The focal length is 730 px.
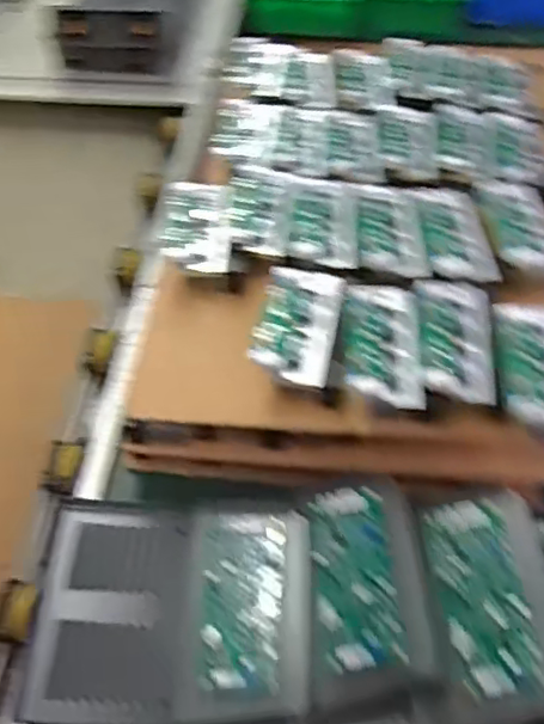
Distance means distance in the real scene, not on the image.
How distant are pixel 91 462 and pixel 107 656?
21.0 centimetres

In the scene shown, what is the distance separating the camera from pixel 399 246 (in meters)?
0.693

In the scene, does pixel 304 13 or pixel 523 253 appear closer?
pixel 523 253

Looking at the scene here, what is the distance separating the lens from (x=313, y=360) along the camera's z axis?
0.625m

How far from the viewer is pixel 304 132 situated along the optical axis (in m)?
0.847

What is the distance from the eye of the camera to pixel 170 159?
1.060 metres

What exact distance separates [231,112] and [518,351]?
0.457 meters

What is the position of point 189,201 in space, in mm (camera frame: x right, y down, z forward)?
(-84, -164, 736)

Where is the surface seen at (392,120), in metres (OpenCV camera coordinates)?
(0.143, -0.286, 0.851)

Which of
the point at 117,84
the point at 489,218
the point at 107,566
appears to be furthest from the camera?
the point at 117,84

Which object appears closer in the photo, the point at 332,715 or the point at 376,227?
the point at 332,715

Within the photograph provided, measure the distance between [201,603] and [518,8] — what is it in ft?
3.561

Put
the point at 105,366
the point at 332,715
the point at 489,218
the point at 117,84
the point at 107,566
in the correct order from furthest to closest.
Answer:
the point at 117,84 > the point at 105,366 > the point at 489,218 > the point at 107,566 > the point at 332,715

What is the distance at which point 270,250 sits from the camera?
0.695 meters

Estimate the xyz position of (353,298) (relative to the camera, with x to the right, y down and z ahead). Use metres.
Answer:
(0.073, -0.057, 0.654)

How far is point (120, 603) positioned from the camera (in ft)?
2.057

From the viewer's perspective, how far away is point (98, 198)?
3.475 feet

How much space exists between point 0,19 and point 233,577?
1.049 meters

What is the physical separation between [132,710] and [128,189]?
717 millimetres

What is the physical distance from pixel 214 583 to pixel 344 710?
0.136 m

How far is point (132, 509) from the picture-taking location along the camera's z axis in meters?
0.677

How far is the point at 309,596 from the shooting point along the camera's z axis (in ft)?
2.032

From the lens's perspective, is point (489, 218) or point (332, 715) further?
point (489, 218)
